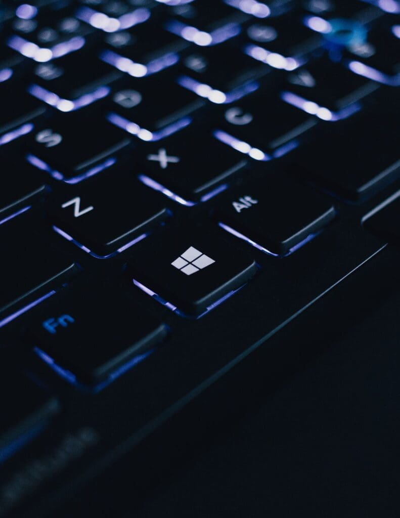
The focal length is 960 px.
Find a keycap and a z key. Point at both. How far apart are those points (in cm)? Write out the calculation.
Keycap: pixel (95, 333), depth ~ 15.3 cm
Z key: pixel (108, 212), depth ~ 17.1 cm
Gap in the image plane ~ 2.0 cm
Depth gap = 17.1 - 15.3 = 1.8 cm
Straight-line distance = sqrt(gap in the image plane**2 + depth gap**2) = sqrt(2.0**2 + 1.8**2) = 2.7 cm
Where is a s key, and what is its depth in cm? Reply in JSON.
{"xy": [75, 146], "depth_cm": 18.6}
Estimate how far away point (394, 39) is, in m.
0.23
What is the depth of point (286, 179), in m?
0.18
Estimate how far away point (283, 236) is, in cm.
16.7
